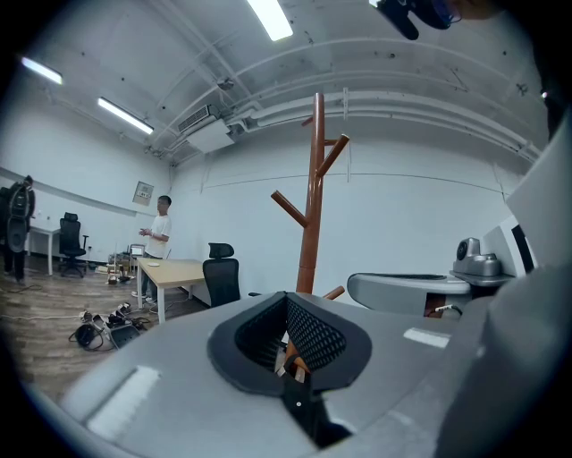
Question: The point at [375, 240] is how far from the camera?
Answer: 126 cm

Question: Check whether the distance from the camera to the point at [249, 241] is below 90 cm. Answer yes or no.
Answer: no

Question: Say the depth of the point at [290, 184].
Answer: 174 cm

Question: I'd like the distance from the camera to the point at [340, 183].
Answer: 150 cm

